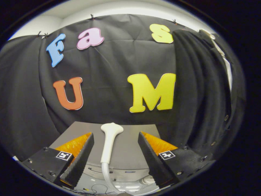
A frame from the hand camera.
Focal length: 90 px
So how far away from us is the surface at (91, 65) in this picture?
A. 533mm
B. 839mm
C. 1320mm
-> A
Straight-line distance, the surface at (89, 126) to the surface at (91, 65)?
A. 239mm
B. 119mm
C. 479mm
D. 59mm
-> C
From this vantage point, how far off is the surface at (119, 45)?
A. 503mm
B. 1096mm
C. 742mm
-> A
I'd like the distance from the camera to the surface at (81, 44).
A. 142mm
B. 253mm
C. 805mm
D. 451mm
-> D
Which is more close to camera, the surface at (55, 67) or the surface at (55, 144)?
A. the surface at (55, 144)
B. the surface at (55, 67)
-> A
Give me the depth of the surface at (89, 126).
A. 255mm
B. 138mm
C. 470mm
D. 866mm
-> C
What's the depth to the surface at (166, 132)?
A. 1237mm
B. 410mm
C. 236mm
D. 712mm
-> D
